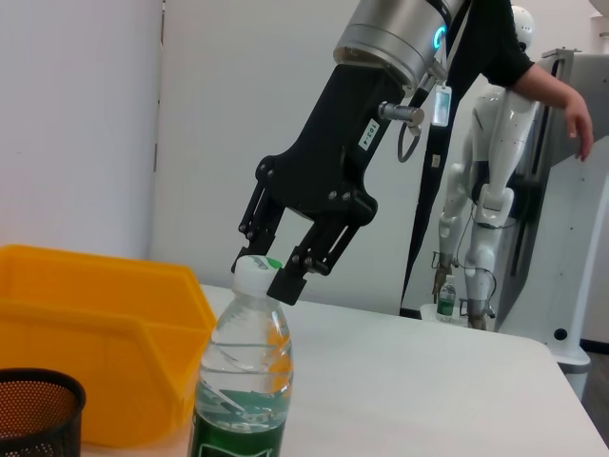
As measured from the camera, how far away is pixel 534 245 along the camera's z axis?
198.2 cm

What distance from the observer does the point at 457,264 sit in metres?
2.316

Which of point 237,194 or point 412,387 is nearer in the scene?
point 412,387

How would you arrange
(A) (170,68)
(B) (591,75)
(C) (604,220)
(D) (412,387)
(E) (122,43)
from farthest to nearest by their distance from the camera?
1. (C) (604,220)
2. (B) (591,75)
3. (A) (170,68)
4. (E) (122,43)
5. (D) (412,387)

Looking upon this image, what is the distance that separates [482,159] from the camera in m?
2.005

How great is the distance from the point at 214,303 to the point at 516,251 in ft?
4.838

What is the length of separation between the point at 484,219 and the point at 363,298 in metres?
1.073

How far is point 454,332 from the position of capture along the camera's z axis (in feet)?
2.620

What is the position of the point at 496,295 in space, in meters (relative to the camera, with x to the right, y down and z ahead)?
(0.693, 0.227, 2.042)

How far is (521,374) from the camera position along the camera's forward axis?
69.4 cm

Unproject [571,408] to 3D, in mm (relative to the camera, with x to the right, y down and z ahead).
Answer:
(291, 190, 623)

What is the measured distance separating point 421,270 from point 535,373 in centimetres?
199.2

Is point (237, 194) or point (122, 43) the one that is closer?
point (122, 43)

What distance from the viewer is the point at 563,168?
6.279ft

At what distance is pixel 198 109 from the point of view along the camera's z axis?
34.53 inches

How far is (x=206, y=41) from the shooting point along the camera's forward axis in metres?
0.860

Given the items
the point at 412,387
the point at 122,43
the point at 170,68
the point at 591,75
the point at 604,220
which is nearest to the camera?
the point at 412,387

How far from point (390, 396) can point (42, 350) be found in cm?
34.1

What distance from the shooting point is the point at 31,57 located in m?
0.568

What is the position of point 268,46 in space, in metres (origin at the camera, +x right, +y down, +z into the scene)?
(-0.042, -0.268, 0.844)

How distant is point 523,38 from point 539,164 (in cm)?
44.0

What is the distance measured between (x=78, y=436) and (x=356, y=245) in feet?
1.866

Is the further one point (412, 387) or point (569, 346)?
point (569, 346)
